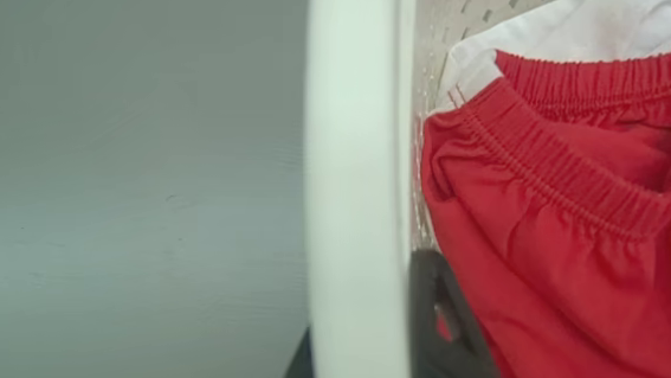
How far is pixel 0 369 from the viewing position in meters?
0.318

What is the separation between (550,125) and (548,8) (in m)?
0.050

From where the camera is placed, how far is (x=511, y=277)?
166mm

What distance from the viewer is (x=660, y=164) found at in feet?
0.541

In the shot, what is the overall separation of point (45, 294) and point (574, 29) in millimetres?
304

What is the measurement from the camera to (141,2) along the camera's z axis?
38.7 cm

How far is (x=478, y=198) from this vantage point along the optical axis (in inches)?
6.46

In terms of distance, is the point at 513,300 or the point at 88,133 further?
the point at 88,133

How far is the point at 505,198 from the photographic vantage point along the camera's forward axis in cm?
16.3

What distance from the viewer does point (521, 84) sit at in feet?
0.584

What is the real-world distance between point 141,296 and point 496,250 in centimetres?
21.7

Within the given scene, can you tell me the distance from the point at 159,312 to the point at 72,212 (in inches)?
3.58

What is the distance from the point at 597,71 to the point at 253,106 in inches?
9.15

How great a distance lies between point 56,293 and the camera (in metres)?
0.332

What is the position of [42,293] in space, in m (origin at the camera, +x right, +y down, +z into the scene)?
(-0.166, 0.060, 0.334)

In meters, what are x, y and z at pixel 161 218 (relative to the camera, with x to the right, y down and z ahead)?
(-0.096, 0.017, 0.329)

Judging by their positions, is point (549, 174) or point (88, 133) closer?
point (549, 174)

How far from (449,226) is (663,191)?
0.213ft

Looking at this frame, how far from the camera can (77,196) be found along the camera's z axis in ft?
1.171

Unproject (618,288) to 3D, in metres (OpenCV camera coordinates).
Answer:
(0.083, 0.029, 0.158)
